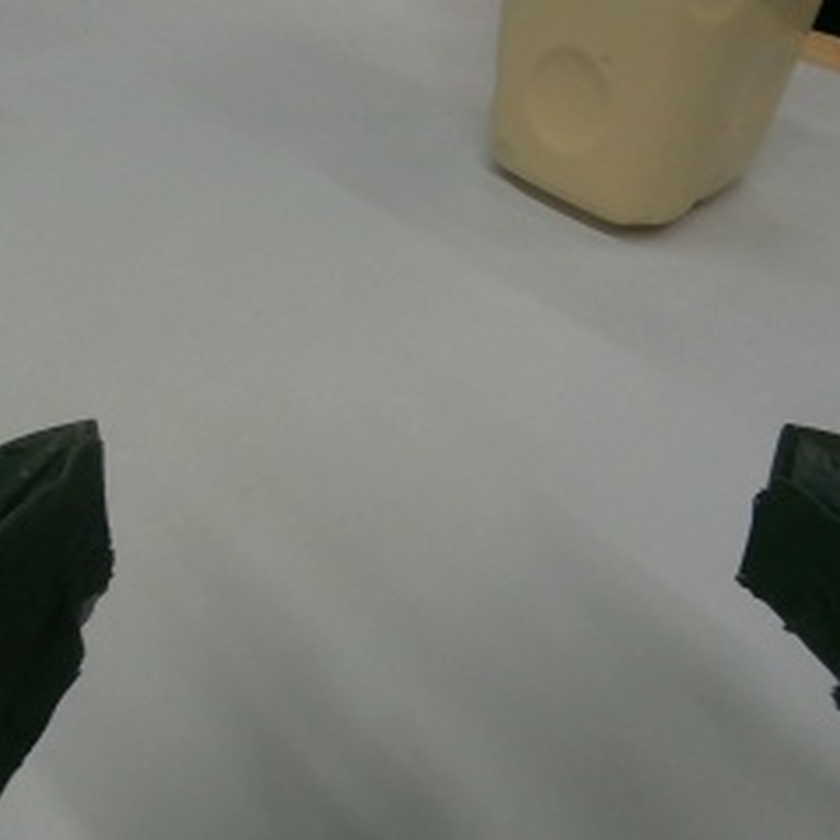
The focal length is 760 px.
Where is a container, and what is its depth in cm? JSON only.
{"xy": [638, 78], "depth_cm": 22.5}
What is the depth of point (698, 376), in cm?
22.1
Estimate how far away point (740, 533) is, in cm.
18.4
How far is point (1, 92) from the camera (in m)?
0.350
